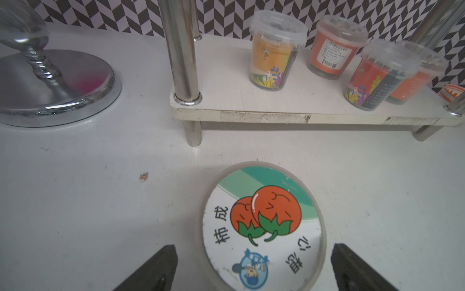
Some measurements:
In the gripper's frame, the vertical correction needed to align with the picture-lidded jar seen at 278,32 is 118 mm up.
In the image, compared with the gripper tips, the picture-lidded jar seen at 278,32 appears higher.
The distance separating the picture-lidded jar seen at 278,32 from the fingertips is 194 mm.
